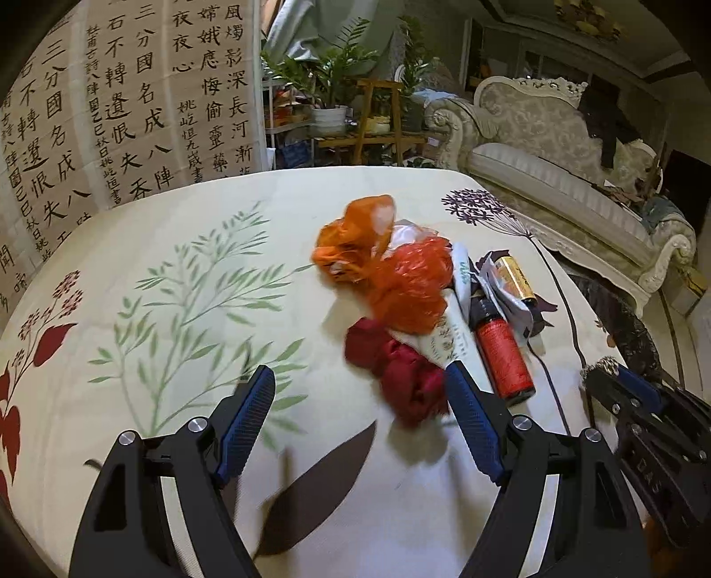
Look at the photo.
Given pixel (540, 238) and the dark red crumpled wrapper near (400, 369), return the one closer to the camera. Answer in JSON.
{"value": "dark red crumpled wrapper near (400, 369)"}

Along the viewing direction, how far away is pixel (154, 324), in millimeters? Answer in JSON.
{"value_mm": 167}

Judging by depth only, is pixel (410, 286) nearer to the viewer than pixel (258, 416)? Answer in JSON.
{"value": false}

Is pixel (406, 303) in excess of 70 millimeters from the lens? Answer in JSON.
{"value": true}

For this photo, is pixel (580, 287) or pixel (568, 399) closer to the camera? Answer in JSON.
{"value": "pixel (568, 399)"}

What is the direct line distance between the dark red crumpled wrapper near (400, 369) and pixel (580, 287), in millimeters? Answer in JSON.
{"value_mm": 435}

